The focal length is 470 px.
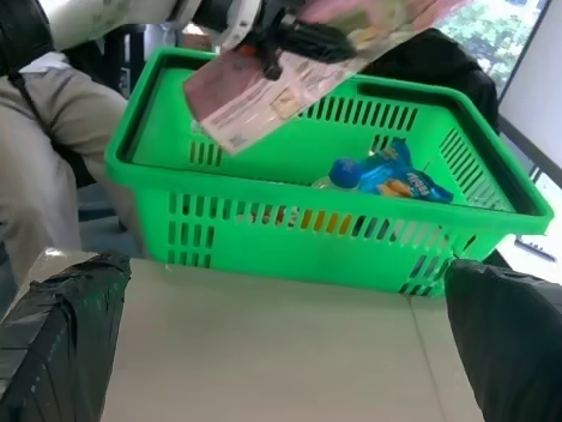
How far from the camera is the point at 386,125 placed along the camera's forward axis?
62.3 cm

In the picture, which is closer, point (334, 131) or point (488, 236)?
point (488, 236)

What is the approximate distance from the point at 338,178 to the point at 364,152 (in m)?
0.097

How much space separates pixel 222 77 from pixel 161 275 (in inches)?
7.63

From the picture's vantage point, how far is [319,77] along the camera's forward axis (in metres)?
0.380

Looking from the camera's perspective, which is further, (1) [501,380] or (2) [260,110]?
(2) [260,110]

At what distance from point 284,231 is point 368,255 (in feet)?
0.265

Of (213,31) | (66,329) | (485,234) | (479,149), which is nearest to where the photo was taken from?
(66,329)

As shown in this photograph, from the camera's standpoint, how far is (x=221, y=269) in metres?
0.458

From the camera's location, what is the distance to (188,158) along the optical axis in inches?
24.61

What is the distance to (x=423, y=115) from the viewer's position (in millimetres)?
613

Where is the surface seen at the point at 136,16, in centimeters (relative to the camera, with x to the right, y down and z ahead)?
(-8.7, -11.6, 27.8)

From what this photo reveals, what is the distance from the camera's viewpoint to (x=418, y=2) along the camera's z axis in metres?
0.353

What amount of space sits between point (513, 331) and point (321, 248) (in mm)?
356

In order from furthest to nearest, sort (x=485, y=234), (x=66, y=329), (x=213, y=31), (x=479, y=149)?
(x=479, y=149), (x=485, y=234), (x=213, y=31), (x=66, y=329)

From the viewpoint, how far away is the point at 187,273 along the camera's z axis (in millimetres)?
449

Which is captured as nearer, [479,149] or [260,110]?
[260,110]

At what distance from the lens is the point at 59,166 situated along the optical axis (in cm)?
97.6

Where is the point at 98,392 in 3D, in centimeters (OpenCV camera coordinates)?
(-3.2, 3.2, 7.8)

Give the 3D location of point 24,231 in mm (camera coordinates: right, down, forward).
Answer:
(-523, 42, 909)

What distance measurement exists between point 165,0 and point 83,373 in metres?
0.262

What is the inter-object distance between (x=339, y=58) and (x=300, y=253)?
176 mm

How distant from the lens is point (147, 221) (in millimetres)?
425
